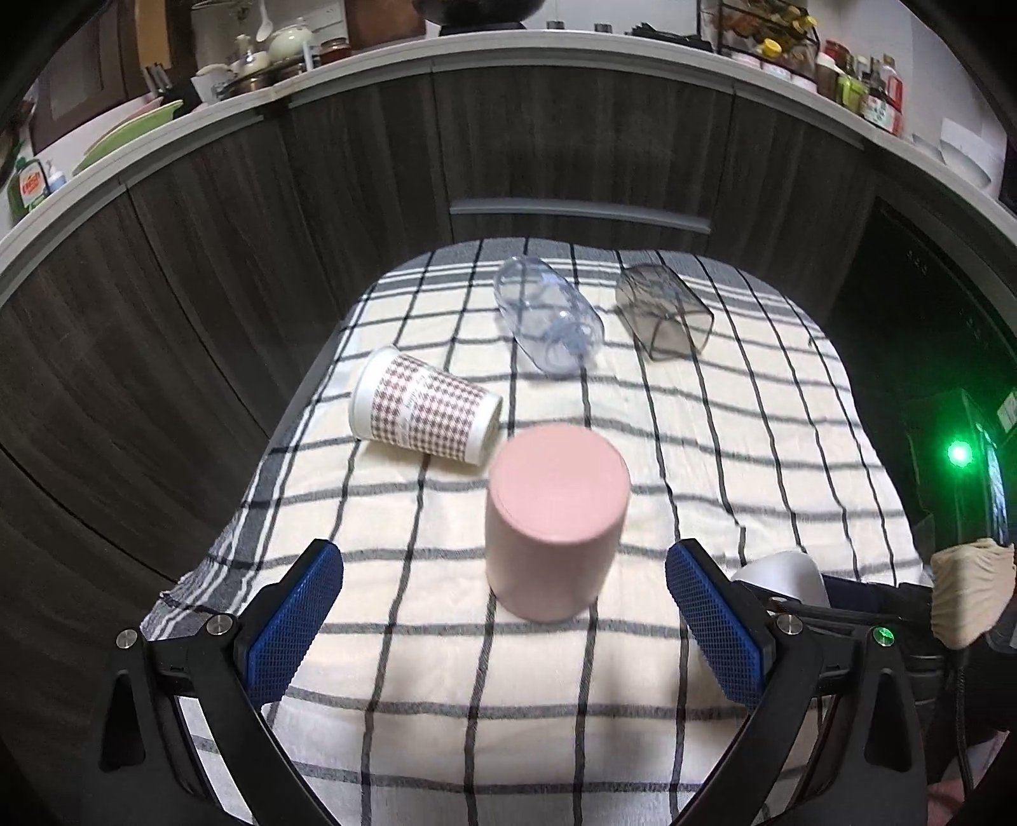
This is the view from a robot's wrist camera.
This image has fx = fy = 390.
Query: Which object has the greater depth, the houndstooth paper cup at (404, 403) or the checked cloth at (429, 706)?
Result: The houndstooth paper cup, I'd say.
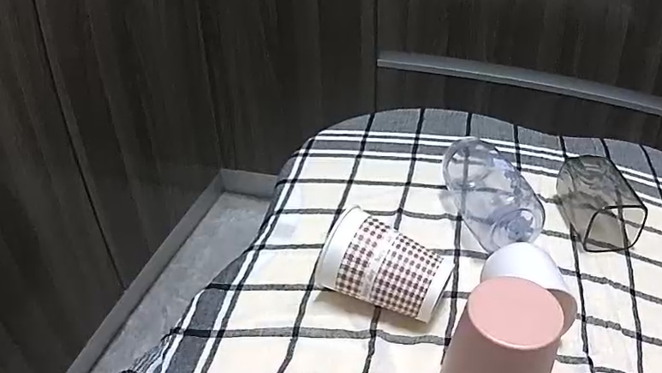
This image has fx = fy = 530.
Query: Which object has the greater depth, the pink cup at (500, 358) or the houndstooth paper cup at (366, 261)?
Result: The houndstooth paper cup, I'd say.
